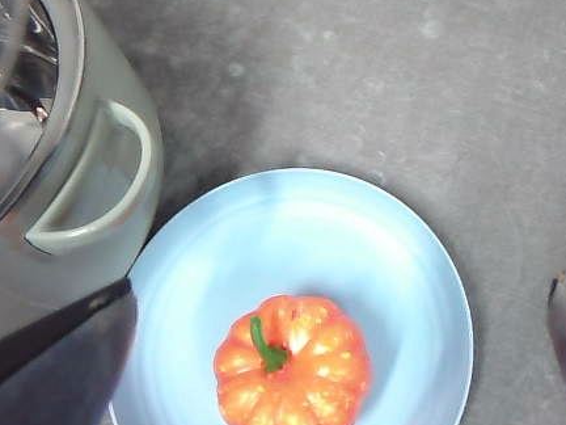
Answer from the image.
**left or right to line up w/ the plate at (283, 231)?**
left

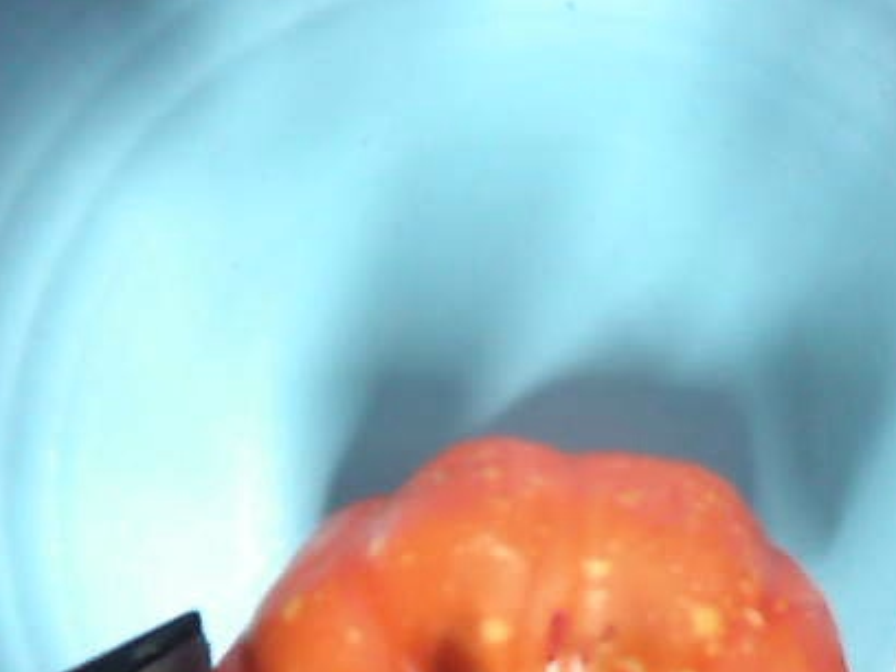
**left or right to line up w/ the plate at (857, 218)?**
right

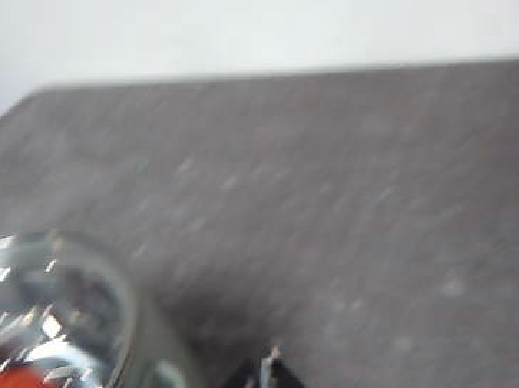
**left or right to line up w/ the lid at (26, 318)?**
left

